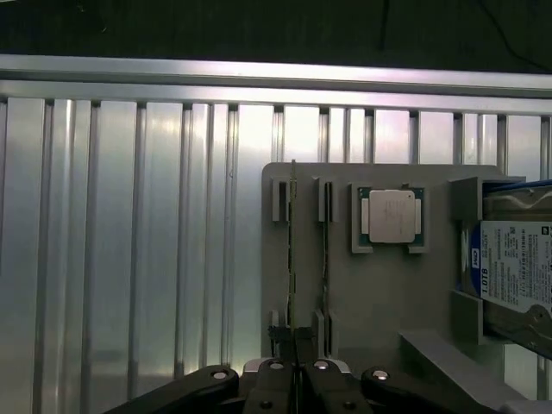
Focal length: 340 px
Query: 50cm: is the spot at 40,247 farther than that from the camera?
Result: No.
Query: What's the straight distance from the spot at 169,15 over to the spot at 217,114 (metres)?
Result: Around 1.069m, point to point.
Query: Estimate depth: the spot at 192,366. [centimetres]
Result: The spot at 192,366 sits about 28.9cm away.
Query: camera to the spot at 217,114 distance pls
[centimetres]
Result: Looks like 29.5cm.
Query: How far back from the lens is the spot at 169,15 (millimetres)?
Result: Looks like 1139mm.
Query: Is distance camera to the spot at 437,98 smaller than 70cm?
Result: Yes.
